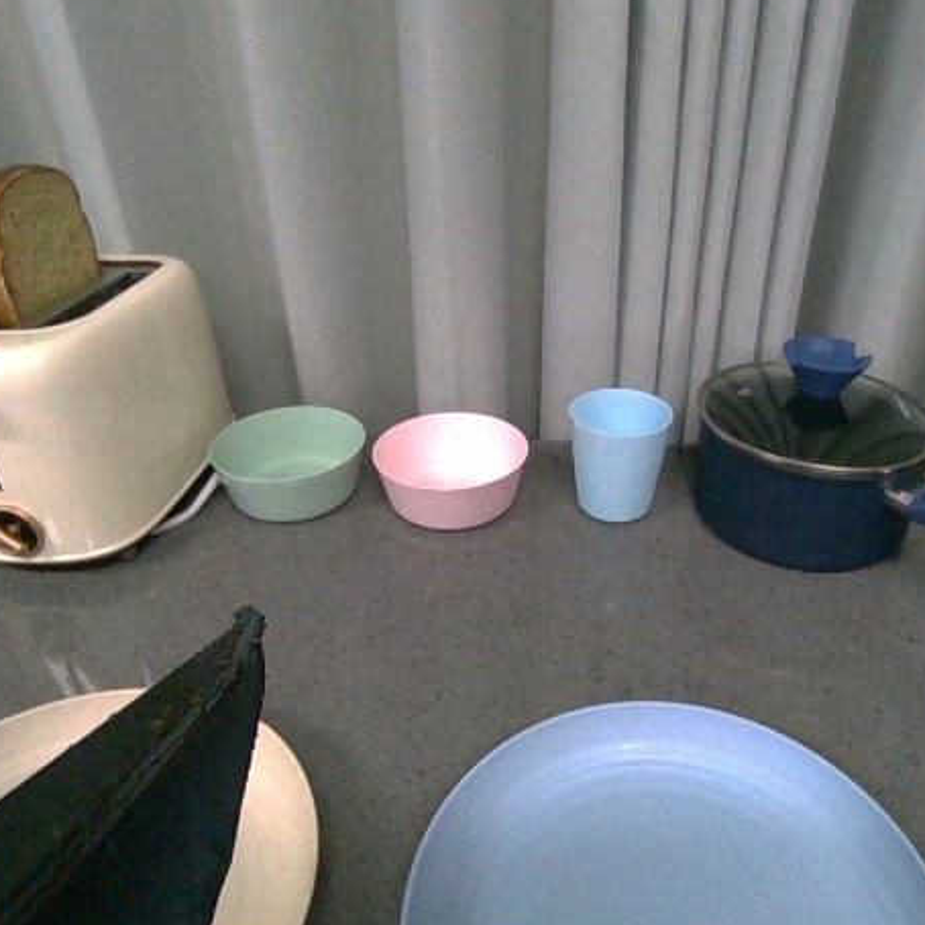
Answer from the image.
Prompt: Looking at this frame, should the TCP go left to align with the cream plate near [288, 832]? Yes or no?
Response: Yes

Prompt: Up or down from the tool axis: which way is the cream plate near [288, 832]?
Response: Move down.

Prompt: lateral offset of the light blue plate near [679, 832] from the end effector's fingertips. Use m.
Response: It's 0.063 m right.

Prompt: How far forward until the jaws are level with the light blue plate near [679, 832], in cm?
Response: Roughly 16.6 cm.

